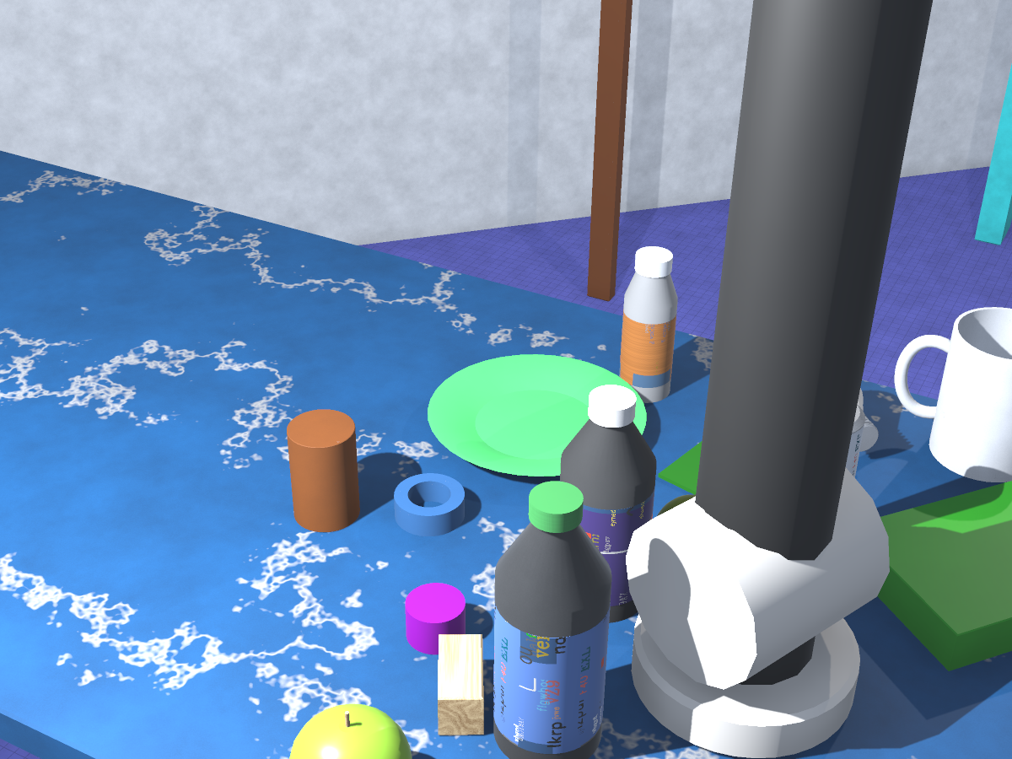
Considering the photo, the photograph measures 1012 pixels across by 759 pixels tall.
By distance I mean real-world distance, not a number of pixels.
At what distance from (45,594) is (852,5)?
0.66 metres

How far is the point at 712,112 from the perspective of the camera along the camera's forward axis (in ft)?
11.38

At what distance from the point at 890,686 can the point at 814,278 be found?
33.3cm

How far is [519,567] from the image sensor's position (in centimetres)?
78.0

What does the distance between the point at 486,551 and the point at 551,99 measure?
2.44m

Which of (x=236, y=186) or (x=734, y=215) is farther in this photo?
(x=236, y=186)

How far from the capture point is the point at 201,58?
3030 millimetres

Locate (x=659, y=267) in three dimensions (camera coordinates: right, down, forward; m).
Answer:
(0.122, -0.089, 1.119)

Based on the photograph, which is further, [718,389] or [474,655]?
[474,655]

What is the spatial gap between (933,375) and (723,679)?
222.3cm

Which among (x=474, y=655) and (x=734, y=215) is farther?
(x=474, y=655)

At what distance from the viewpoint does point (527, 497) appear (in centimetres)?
106.7

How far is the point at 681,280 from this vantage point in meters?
3.24

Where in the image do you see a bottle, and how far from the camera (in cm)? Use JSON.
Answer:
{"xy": [551, 632], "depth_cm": 78.0}

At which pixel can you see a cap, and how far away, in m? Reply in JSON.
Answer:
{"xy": [433, 616], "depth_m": 0.913}

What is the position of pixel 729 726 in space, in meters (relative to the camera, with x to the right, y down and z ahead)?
(0.133, 0.207, 0.835)

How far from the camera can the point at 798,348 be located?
724 mm

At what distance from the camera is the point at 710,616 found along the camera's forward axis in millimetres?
812

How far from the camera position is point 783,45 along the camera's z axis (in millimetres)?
650
